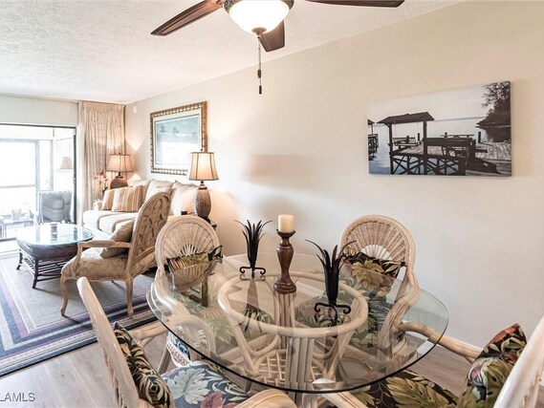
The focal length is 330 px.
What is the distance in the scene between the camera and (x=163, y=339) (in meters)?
2.57

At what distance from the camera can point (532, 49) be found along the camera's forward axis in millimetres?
1961

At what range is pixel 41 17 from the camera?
2.43 meters

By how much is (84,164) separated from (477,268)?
6070mm

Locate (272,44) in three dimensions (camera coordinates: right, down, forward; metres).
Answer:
(0.01, -1.03, 2.14)

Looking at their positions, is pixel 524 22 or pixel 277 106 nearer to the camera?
pixel 524 22

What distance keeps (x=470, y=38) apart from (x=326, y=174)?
1.47 metres

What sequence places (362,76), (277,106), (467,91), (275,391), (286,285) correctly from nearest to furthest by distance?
(275,391)
(286,285)
(467,91)
(362,76)
(277,106)

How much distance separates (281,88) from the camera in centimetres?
344

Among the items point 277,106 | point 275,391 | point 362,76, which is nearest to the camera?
point 275,391

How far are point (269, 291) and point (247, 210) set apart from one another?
2.08 m

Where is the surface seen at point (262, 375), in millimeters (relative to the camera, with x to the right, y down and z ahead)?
(-34, 619, 1191)

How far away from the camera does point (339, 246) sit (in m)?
2.25

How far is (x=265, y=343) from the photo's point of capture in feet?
4.81

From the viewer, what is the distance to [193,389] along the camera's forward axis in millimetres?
1282

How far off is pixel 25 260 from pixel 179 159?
232cm

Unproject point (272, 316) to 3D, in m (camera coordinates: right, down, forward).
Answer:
(0.00, 0.56, 1.64)

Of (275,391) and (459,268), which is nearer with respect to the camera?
(275,391)

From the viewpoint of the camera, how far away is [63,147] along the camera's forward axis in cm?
611

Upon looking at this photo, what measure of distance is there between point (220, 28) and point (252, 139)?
4.41 feet

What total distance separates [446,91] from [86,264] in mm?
3148

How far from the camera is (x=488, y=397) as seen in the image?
0.80 meters

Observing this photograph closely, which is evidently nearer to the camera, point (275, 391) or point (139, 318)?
point (275, 391)
